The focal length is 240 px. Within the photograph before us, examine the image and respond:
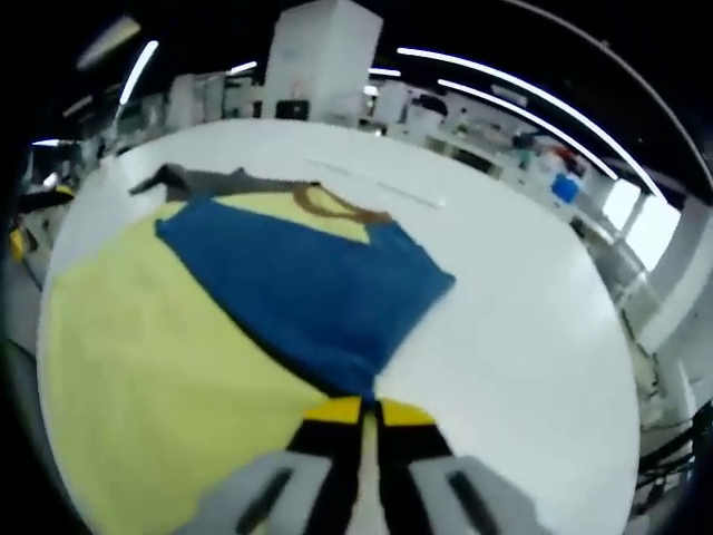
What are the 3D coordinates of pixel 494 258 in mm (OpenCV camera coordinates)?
(166, -41, 270)

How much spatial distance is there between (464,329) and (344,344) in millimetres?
98

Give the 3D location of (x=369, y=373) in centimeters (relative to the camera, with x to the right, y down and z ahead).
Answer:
(0.2, 4.7, 12.6)

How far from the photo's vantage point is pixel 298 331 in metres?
0.142

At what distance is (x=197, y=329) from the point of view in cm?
12.6

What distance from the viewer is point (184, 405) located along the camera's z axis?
9.0cm

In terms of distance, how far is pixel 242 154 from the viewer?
428 millimetres

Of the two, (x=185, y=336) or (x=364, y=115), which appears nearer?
(x=185, y=336)

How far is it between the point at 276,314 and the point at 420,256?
0.145 m

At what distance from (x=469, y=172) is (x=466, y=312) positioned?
2.316 ft

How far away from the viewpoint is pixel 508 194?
0.608 metres

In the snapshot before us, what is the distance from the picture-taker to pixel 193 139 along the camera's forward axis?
0.613 m

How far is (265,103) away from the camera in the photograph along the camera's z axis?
2088 mm

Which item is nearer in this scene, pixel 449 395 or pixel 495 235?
pixel 449 395

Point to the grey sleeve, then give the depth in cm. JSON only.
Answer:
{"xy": [195, 180], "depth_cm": 27.5}

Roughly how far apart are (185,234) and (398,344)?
0.232 meters

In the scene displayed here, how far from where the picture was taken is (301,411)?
4.26 inches

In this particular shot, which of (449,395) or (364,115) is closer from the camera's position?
(449,395)
